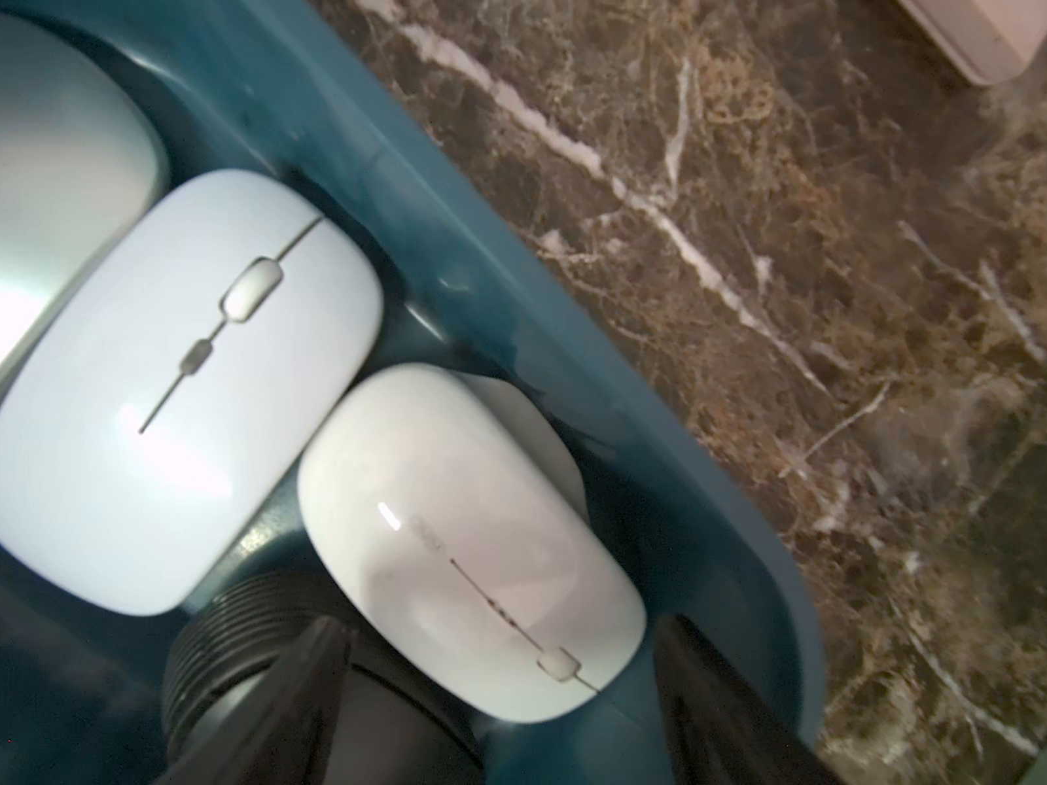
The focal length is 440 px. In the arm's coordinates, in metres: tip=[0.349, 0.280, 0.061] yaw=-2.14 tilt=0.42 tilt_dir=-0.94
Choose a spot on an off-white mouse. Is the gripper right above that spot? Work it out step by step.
Off-white mouse: at (471, 543)
Going straight down, the gripper lands at: (490, 616)
Offset right in the image ~ -0.004 m
Offset up in the image ~ 0.016 m
Image right, in the arm's axes = (cos(yaw), sin(yaw)) = (cos(-2.14), sin(-2.14)) = (-0.539, -0.842)
Image up, in the arm's axes = (-sin(yaw), cos(yaw)) = (0.842, -0.539)
Move = offset right * image right + offset up * image up = -0.004 * (-0.539, -0.842) + 0.016 * (0.842, -0.539) = (0.016, -0.005) m
New position = tip + move = (0.349, 0.280) + (0.016, -0.005) = (0.365, 0.275) m
Length of the move = sqrt(0.016**2 + (-0.005)**2) = 0.017 m
Lined up (within 0.02 m)? 0.017 < 0.02, so yes
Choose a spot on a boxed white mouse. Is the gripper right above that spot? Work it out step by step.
Boxed white mouse: at (178, 395)
Going straight down, the gripper lands at: (490, 616)
Offset right in the image ~ -0.070 m
Offset up in the image ~ 0.049 m
Image right, in the arm's axes = (cos(yaw), sin(yaw)) = (cos(-2.14), sin(-2.14)) = (-0.539, -0.842)
Image up, in the arm's axes = (-sin(yaw), cos(yaw)) = (0.842, -0.539)
Move = offset right * image right + offset up * image up = -0.070 * (-0.539, -0.842) + 0.049 * (0.842, -0.539) = (0.079, 0.033) m
New position = tip + move = (0.349, 0.280) + (0.079, 0.033) = (0.428, 0.313) m
Length of the move = sqrt(0.079**2 + 0.033**2) = 0.086 m
Lined up (within 0.02 m)? 0.086 >= 0.02, so no
